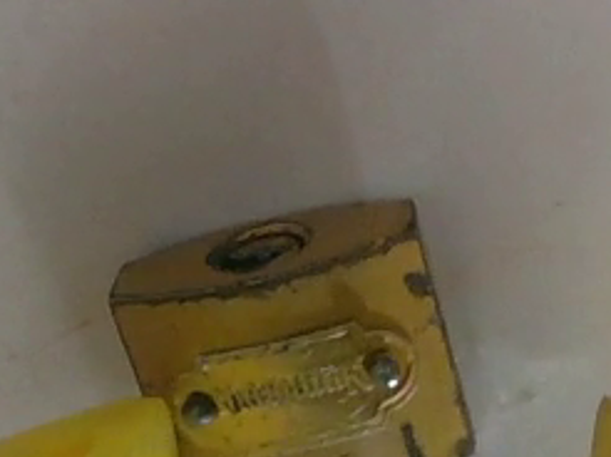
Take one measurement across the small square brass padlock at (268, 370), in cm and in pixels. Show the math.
Actual size ≈ 2.7 cm
Edge pixels: (164, 398), (442, 325)
Size in the image = √((442 − 164)² + (398 − 325)²) = 287 px
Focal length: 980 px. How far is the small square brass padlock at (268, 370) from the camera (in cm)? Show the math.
Distance from the camera = focal length × actual size ÷ size in the image = 980 × 2.7 ÷ 287 = 9.2 cm
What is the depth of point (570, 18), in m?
0.094
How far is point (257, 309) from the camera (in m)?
0.088
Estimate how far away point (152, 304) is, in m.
0.090
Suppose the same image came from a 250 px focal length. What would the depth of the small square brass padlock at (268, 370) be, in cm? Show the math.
Distance from the camera = focal length × actual size ÷ size in the image = 250 × 2.7 ÷ 287 = 2.4 cm
